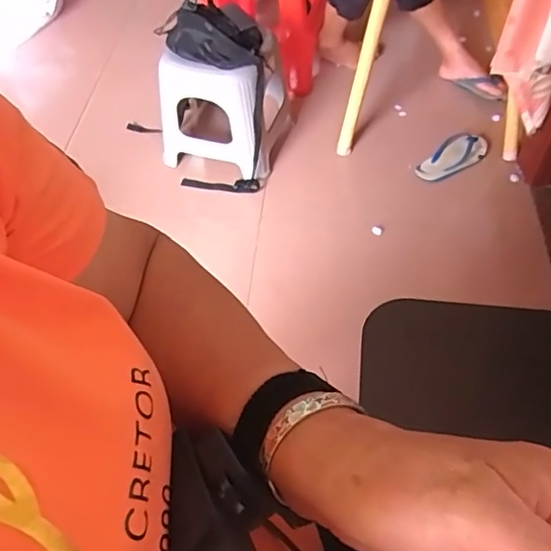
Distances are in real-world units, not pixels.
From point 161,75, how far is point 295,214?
49.4 cm

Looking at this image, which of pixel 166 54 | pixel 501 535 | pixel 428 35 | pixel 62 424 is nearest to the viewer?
pixel 501 535

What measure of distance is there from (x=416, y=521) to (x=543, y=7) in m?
1.177

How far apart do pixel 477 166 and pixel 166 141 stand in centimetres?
87.1

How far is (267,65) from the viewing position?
136.3 centimetres

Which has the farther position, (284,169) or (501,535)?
(284,169)

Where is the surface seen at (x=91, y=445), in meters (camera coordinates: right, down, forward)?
(-0.066, 0.061, 0.197)

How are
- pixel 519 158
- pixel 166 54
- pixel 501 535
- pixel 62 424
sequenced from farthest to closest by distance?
pixel 519 158 → pixel 166 54 → pixel 62 424 → pixel 501 535

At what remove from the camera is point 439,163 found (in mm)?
1517

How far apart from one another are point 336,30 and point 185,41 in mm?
631

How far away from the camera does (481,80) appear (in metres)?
1.689

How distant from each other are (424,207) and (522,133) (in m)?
0.322

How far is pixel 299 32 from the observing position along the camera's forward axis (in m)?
1.703

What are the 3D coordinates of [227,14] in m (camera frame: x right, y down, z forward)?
(-0.118, -0.638, 1.330)

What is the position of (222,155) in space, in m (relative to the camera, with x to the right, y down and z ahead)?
(-0.143, -0.324, 1.471)

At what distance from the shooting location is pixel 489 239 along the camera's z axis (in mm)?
1364

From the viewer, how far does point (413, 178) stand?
1517 millimetres

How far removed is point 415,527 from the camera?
17.9 centimetres

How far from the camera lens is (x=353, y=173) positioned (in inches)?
60.42

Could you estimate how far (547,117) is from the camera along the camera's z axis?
1.343 m

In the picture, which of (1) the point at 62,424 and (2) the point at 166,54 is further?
(2) the point at 166,54

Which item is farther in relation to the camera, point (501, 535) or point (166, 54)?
point (166, 54)

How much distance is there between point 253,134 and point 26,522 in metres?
1.322
